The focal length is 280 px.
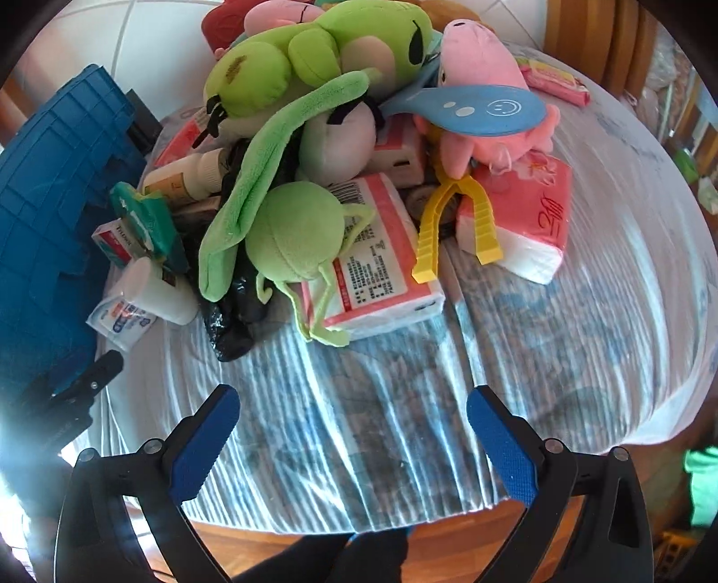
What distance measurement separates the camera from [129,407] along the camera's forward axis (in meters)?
0.24

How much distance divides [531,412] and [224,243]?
23.0 centimetres

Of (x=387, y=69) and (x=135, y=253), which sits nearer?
(x=387, y=69)

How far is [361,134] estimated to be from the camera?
0.17 meters

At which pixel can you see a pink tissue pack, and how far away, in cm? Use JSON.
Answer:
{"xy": [382, 260], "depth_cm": 17.6}

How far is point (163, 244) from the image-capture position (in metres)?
0.20

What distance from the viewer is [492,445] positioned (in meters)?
0.08

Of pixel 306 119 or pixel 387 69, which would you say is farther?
pixel 387 69

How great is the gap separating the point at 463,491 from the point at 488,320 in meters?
0.13

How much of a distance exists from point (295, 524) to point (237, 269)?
21.7 cm

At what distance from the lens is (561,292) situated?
0.19 m

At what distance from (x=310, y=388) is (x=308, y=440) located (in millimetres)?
43

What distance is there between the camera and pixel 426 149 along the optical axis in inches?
8.76

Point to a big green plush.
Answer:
(313,58)

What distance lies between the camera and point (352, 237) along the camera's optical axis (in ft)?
0.57

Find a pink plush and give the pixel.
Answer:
(480, 58)

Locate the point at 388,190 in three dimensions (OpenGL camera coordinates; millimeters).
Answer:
(25, 85, -195)

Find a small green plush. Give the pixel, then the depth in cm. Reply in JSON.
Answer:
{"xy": [292, 233], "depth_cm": 15.0}

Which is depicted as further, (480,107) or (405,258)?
(405,258)

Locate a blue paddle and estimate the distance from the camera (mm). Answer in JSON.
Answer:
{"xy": [485, 110], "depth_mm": 102}

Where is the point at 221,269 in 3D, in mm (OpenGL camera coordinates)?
(-80, 20, -151)

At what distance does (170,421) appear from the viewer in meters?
0.23
